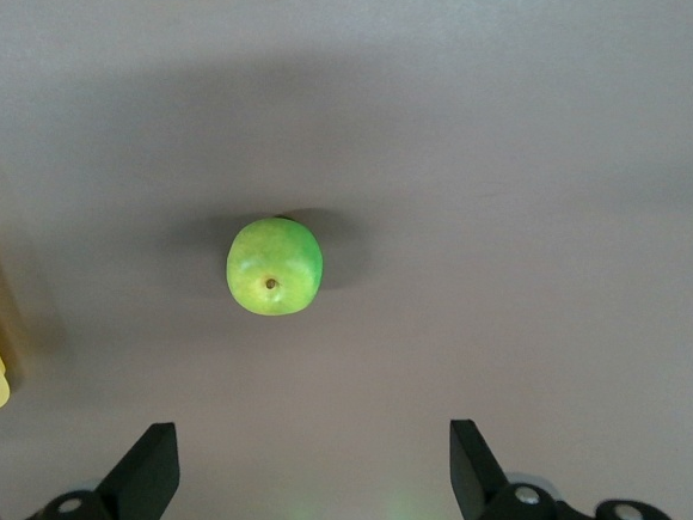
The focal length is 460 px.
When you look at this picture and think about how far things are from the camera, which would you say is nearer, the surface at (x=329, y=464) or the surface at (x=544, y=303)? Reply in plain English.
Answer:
Measured from the camera, the closer of the surface at (x=329, y=464) and the surface at (x=544, y=303) is the surface at (x=544, y=303).
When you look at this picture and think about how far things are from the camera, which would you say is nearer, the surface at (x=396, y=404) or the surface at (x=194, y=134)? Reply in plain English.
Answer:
Measured from the camera, the closer of the surface at (x=396, y=404) and the surface at (x=194, y=134) is the surface at (x=194, y=134).
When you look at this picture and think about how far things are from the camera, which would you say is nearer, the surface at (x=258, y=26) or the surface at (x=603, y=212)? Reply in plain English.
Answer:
Measured from the camera, the closer of the surface at (x=258, y=26) and the surface at (x=603, y=212) is the surface at (x=258, y=26).
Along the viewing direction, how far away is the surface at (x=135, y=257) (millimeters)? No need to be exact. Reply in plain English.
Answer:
By my estimate, the surface at (x=135, y=257) is 436 mm from the camera.
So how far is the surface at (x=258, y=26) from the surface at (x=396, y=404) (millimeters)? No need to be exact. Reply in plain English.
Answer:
From the surface at (x=258, y=26) to the surface at (x=396, y=404) it is 393 mm.
